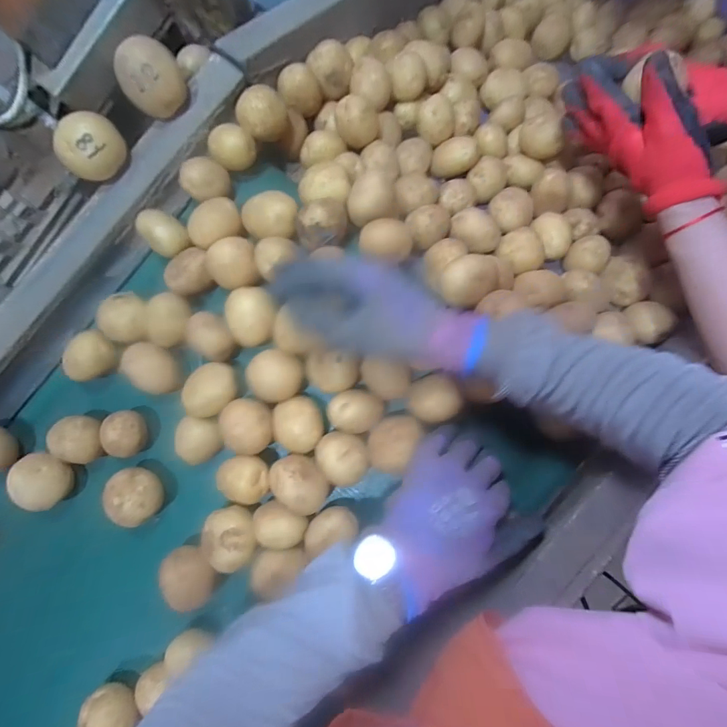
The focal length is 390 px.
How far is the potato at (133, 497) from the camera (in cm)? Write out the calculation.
Edges: (101, 498), (164, 498)
Physical span ≈ 6.6 cm
Span in the image = 164 - 101 = 63 px
Distance from the camera = focal length × physical span / span in the image = 390 × 6.6 / 63 = 40.9 cm
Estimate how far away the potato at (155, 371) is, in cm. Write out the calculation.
Edges: (119, 369), (181, 369)
Physical span ≈ 6.6 cm
Span in the image = 181 - 119 = 62 px
Distance from the camera = focal length × physical span / span in the image = 390 × 6.6 / 62 = 41.5 cm
